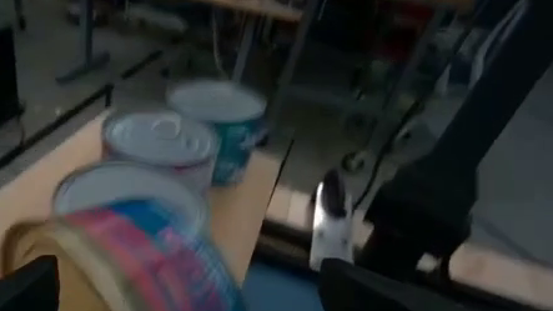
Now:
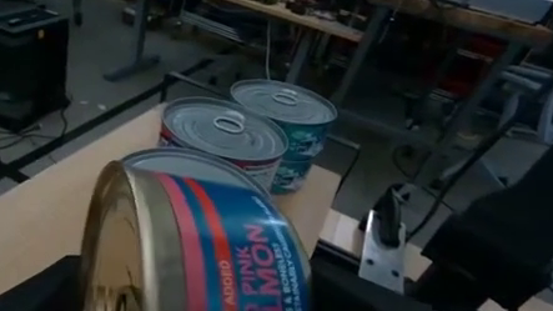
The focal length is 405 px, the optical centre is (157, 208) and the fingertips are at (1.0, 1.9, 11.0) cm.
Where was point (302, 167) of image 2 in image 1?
[242, 159]
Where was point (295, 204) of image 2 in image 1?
[238, 195]
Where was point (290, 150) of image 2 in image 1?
[225, 147]
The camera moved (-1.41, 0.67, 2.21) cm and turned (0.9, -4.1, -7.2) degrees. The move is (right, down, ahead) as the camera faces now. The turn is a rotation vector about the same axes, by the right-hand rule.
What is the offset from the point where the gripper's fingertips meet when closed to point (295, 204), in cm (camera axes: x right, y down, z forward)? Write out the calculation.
In image 1: (238, 195)
Lens distortion: small
Without the rotation = (238, 195) rotated by (-0.9, 4.1, 7.2) degrees = (269, 213)
Disparity in x = 269 - 295 = -26 px
Pixels from centre = 269 - 157 = 112 px
Depth = (focal length * move right - pixels from centre * move ahead) / disparity = (405 * (-1.41) - 112 * 2.21) / (-26) = (-571.05 - 247.52) / (-26) = -818.57 / (-26) = 31.5 cm
Right of the camera = (x - centre x) * depth / focal length = (295 - 157) * 31.5 / 405 = 10.7 cm
Down from the camera = (y - centre y) * depth / focal length = (204 - 208) * 31.5 / 405 = -0.3 cm
Offset = (right, down, depth) - fingertips = (10.7, -0.3, 31.5) - (1.0, 1.9, 11.0) = (9.7, -2.2, 20.5) cm
Is that point where the fingertips would close? no
